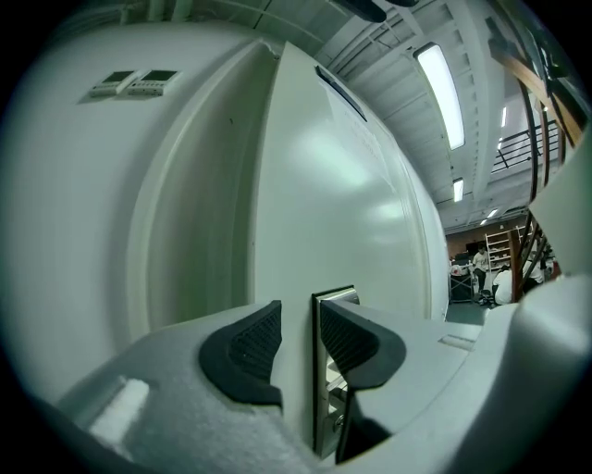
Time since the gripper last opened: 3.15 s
Input: Say how far the point at (410, 309) is from the point at (299, 143). Answer in centimeters.
Output: 56.0cm.
Input: How far is the door at (343, 203) to the point at (403, 144) (centimeters)?
Output: 203.8cm.
Input: What's the camera's distance to the point at (183, 272) (centimeters)?
Output: 11.4cm.
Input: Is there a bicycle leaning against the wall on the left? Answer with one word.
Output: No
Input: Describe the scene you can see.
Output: A large pale door stands in front of my gripper, with a pale wall to its left that has two small panels mounted near the top. Long bright lights hang from the ceiling. In the distance on the right there are shelves and what looks like a busy work area.
Input: Farther one, the door at (343, 203) or the point at (257, 293)?
Output: The door at (343, 203).
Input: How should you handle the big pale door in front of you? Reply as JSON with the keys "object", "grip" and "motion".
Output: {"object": "door", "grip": "hold the handle or edge firmly without scraping the surface", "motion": "swing it slowly along its arc and stop if it resists"}
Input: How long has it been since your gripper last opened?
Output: It has been 3.15 s since my gripper last opened.
